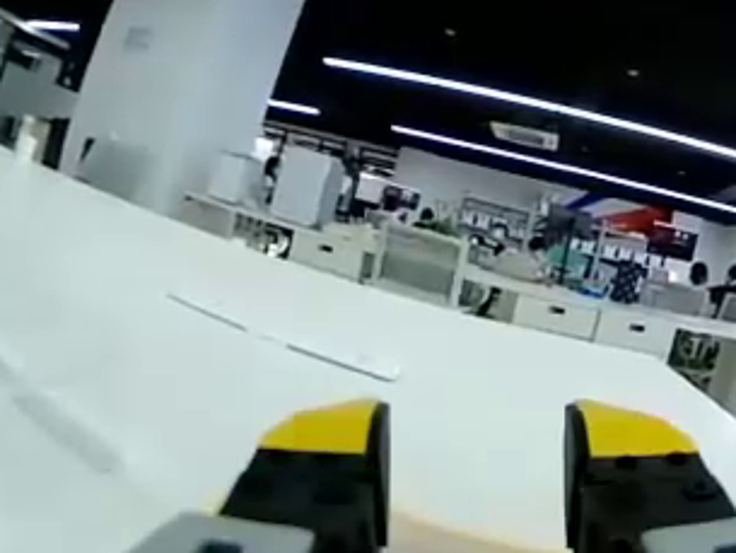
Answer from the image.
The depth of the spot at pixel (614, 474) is 7.7 centimeters.
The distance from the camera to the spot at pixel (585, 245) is 445.9 centimeters.
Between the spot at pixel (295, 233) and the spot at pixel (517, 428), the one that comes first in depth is the spot at pixel (517, 428).
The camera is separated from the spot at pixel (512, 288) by 244.0 centimeters.
